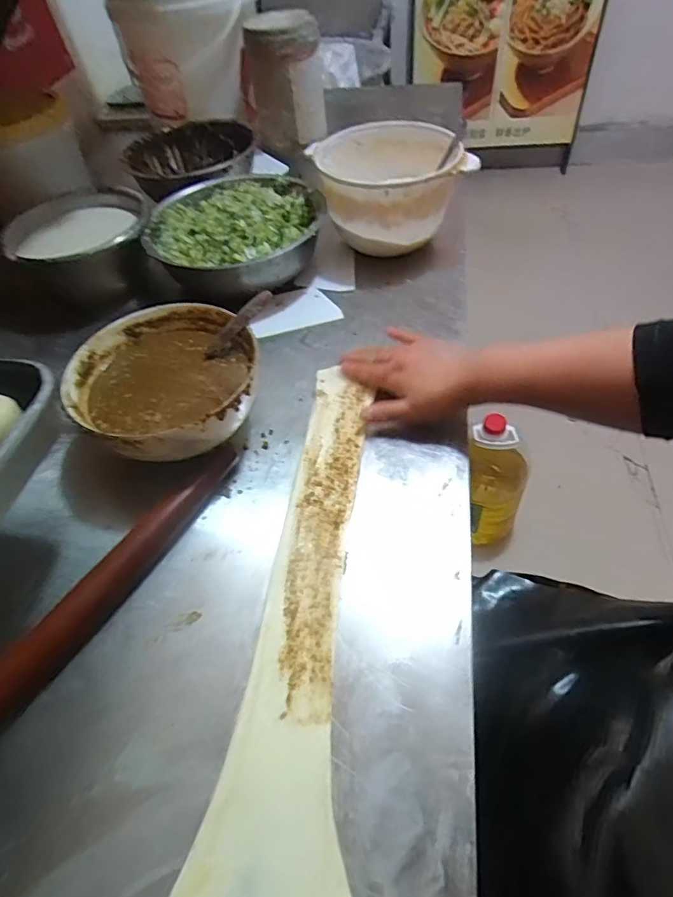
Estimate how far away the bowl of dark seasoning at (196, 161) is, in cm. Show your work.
Opposite edges: (129, 173), (253, 134)
Physical size ≈ 21.4 cm
Size in pixels = √((253 − 129)² + (173 − 134)²) = 130 px
Focal length ≈ 490 px
Distance = focal length × physical size / size in pixels = 490 × 21.4 / 130 = 80.7 cm
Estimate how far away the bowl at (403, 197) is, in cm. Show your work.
Opposite edges: (307, 158), (478, 158)
Physical size ≈ 23.1 cm
Size in pixels = 478 − 307 = 171 px
Distance = focal length × physical size / size in pixels = 490 × 23.1 / 171 = 66.2 cm
